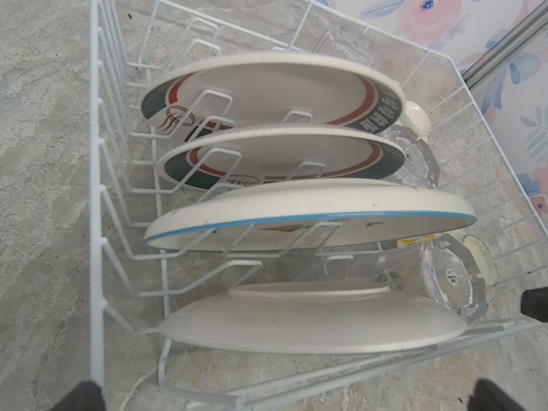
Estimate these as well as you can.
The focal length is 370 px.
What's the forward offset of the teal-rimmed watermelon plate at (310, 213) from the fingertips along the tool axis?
approx. 7.1 cm

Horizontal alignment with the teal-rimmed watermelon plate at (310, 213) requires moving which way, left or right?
right

